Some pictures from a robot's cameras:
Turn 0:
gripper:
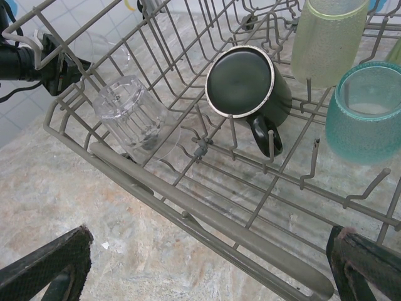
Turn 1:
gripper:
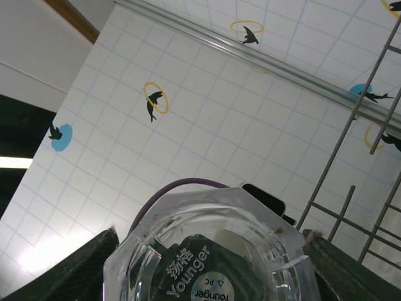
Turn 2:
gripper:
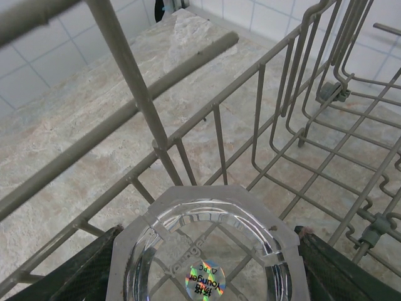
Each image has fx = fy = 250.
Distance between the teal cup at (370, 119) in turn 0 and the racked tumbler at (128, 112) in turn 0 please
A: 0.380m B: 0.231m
B: 0.231m
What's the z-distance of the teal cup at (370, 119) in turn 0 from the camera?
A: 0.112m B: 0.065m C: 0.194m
C: 0.194m
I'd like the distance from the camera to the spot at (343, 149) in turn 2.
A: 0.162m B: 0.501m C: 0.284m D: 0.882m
C: 0.284m
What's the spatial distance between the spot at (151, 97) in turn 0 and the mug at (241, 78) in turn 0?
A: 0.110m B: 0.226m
A: 0.110m
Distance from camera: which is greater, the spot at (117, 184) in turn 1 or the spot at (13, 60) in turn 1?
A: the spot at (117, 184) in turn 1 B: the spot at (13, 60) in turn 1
B: the spot at (13, 60) in turn 1
